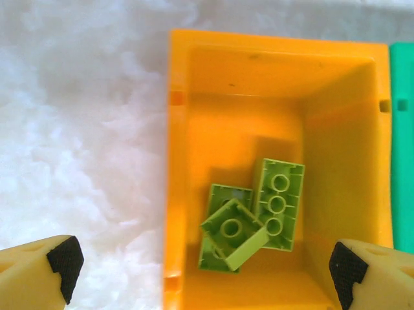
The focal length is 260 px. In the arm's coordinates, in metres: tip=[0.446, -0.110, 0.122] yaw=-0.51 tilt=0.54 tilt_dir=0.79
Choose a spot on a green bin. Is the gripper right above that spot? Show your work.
Green bin: pixel (402, 148)
Where the gripper would land: (183, 209)
Gap right in the picture ≈ 0.114 m
Gap up in the picture ≈ 0.043 m
Picture right, in the arm's axes = (cos(yaw), sin(yaw)) = (cos(-0.51), sin(-0.51)) = (0.873, -0.488)
Picture up, in the arm's axes = (-sin(yaw), cos(yaw)) = (0.488, 0.873)
Move = gap right · picture right + gap up · picture up = 0.114 · (0.873, -0.488) + 0.043 · (0.488, 0.873) = (0.121, -0.018) m
Goal = tip + move = (0.446, -0.110) + (0.121, -0.018) = (0.567, -0.128) m
Distance to move = √(0.121² + (-0.018)²) = 0.122 m
Lined up (within 0.02 m)? 0.122 ≥ 0.02, so no
